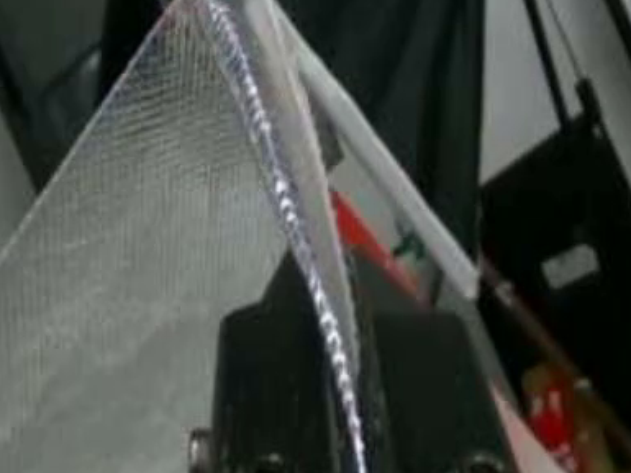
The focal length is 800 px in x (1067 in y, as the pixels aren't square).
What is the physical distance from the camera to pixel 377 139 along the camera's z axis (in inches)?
45.27

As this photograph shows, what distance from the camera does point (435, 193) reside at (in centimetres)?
116.2

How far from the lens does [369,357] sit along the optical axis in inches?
4.46

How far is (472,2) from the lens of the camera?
3.996 ft

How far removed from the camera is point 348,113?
1.13m
